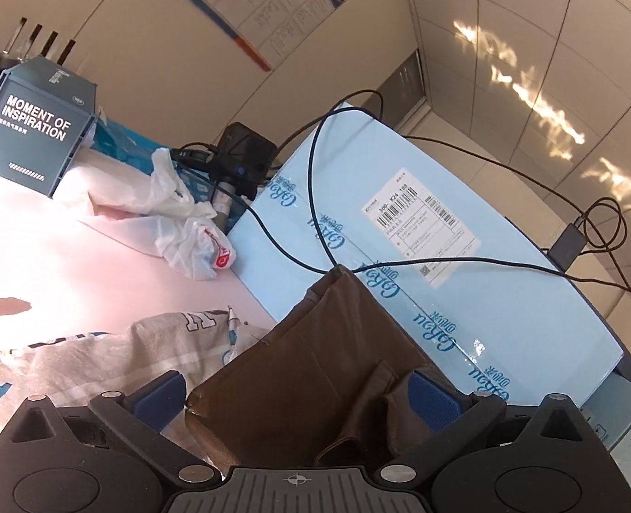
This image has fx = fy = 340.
[request] Work out how far the small box located at (37, 127) is from the point at (541, 44). Answer in cm. A rough figure will do. Tell me briefly.
[reply] Roughly 258 centimeters.
